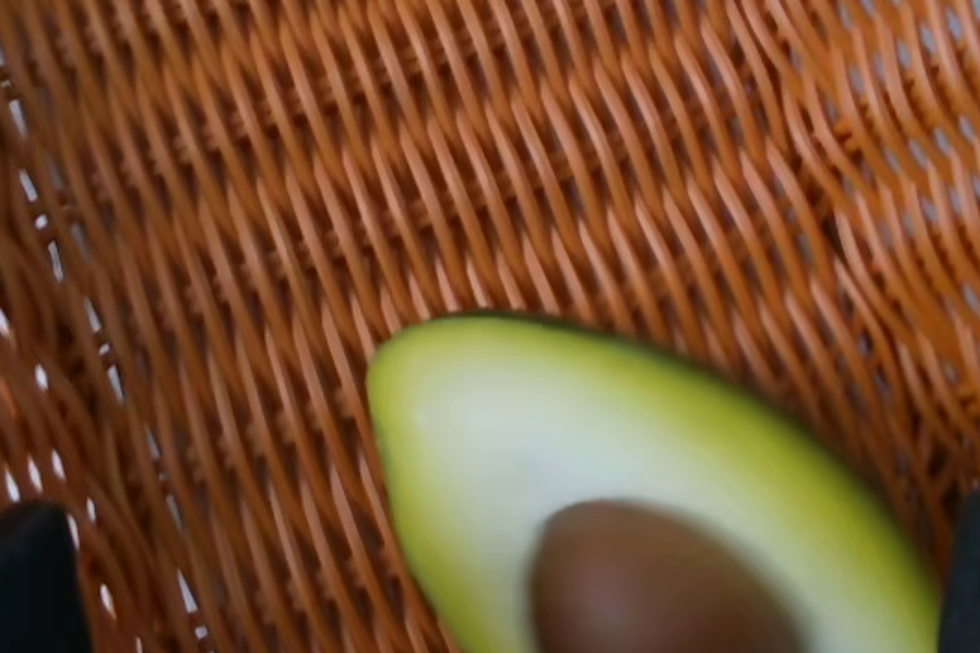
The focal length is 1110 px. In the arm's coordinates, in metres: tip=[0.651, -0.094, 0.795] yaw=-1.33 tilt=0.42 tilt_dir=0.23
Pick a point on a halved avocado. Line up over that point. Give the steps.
Halved avocado: at (513, 418)
Spot straight below the gripper: (512, 482)
Error right in the image ≈ 0.000 m
Error up in the image ≈ 0.008 m
Image right, in the arm's axes = (cos(yaw), sin(yaw)) = (cos(-1.33), sin(-1.33)) = (0.238, -0.971)
Image up, in the arm's axes = (-sin(yaw), cos(yaw)) = (0.971, 0.238)
Move = error right × image right + error up × image up = 0.000 × (0.238, -0.971) + 0.008 × (0.971, 0.238) = (0.008, 0.002) m
Target = tip + move = (0.651, -0.094) + (0.008, 0.002) = (0.659, -0.092) m
Distance to move = √(0.008² + 0.002²) = 0.008 m
Lined up to begin with (within 0.02 m)? 0.008 < 0.02, so yes
